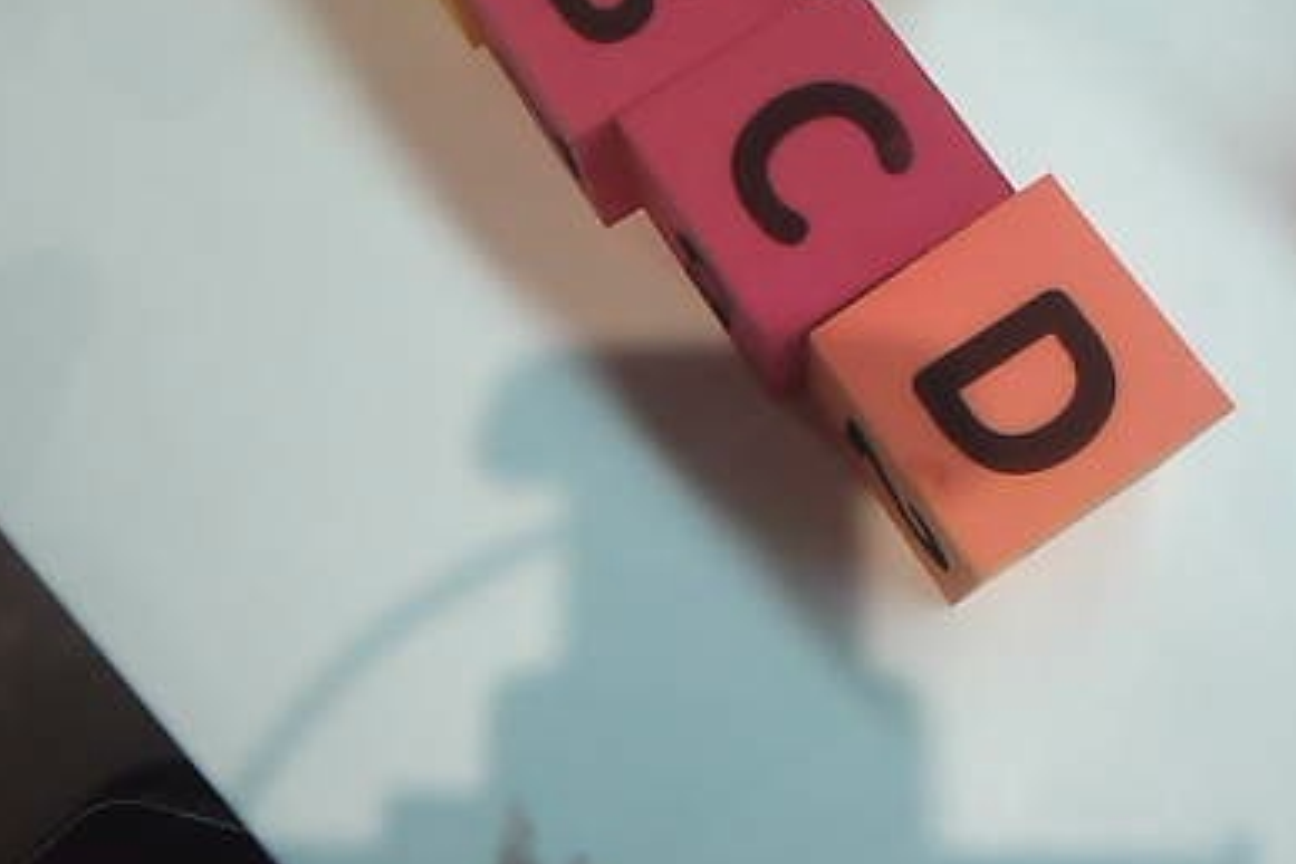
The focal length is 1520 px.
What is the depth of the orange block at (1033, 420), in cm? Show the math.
Physical span: about 4.9 cm
Opposite edges: (924, 258), (1092, 508)
Apparent span = sqrt((1092 - 924)^2 + (508 - 258)^2) = 301 px
Distance from the camera = focal length * physical span / apparent span = 1520 * 4.9 / 301 = 24.7 cm
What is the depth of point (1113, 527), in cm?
29.2
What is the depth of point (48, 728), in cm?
105.2
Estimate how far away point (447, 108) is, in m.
0.323
